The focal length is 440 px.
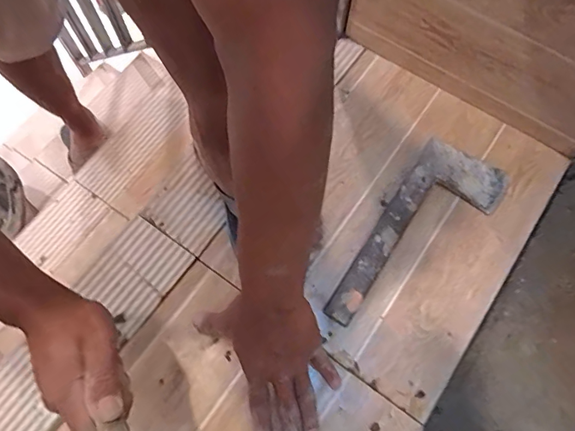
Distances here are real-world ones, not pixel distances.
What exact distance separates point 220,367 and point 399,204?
29.2 centimetres

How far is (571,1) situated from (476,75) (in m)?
0.148

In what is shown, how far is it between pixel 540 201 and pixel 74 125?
35.74 inches

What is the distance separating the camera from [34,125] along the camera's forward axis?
2.061 metres

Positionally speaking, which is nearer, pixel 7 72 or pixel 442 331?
pixel 442 331

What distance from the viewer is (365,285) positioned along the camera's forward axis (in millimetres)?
520

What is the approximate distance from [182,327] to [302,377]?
15.3 centimetres

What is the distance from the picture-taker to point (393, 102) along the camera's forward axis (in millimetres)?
625

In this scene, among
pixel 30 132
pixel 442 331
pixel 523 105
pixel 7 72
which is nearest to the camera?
pixel 442 331

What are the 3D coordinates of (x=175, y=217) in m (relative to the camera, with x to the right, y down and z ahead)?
(-0.143, 0.002, 0.562)

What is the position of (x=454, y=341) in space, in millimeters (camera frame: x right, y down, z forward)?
(195, 147, 512)

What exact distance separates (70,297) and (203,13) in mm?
264

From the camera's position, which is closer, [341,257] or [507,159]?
[341,257]

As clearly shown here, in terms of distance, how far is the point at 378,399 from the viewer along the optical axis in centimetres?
49.1

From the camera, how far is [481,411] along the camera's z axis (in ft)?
1.710

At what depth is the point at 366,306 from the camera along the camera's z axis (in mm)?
515

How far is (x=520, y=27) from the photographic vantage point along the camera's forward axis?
48.4 cm

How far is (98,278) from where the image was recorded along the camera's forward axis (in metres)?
0.526

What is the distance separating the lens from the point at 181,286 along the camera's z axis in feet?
1.740

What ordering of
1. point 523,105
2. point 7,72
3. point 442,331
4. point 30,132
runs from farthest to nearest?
1. point 30,132
2. point 7,72
3. point 523,105
4. point 442,331

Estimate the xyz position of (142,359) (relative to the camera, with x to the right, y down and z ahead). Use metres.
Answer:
(-0.164, 0.163, 0.495)

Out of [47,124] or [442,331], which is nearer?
[442,331]

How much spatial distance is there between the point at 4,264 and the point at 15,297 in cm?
3.0
